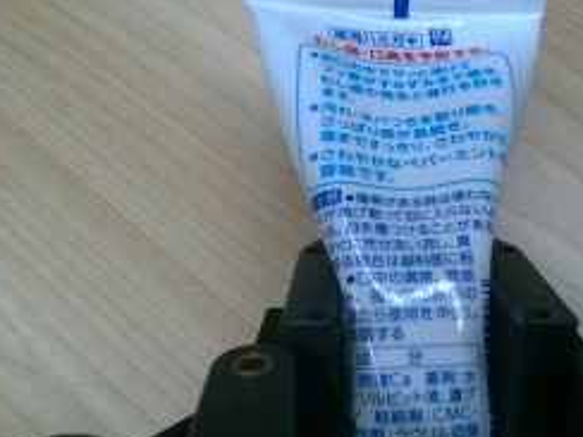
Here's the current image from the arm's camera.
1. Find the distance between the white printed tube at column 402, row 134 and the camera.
The camera is 0.082 m from the white printed tube at column 402, row 134.
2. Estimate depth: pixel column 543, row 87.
Estimated at 0.131 m.
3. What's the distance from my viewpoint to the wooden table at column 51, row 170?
Looks like 0.139 m.
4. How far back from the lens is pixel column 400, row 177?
Its depth is about 0.081 m.
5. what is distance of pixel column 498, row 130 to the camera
I'd estimate 0.080 m.
